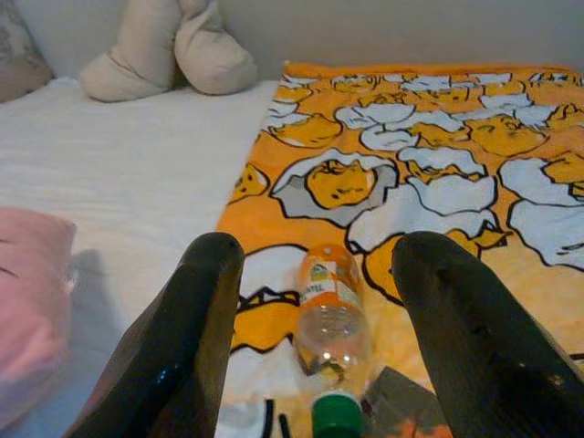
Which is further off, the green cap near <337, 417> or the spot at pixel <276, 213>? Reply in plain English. Checking the green cap near <337, 417> against the spot at pixel <276, 213>, the farther from the camera turns out to be the spot at pixel <276, 213>.
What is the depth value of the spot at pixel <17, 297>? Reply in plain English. The range from the camera to the spot at pixel <17, 297> is 22.6 cm.
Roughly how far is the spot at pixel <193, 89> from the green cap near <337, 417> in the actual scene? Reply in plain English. The spot at pixel <193, 89> and the green cap near <337, 417> sit about 97.4 cm from each other.
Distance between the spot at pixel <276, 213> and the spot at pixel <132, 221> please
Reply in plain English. The spot at pixel <276, 213> and the spot at pixel <132, 221> are 20.5 cm apart.
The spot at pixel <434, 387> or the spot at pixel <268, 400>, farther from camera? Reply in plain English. Between the spot at pixel <434, 387> and the spot at pixel <268, 400>, the greater distance from the camera belongs to the spot at pixel <268, 400>.
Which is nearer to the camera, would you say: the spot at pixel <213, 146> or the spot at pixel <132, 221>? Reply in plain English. The spot at pixel <213, 146> and the spot at pixel <132, 221> differ in depth, and the closer of them is the spot at pixel <132, 221>.
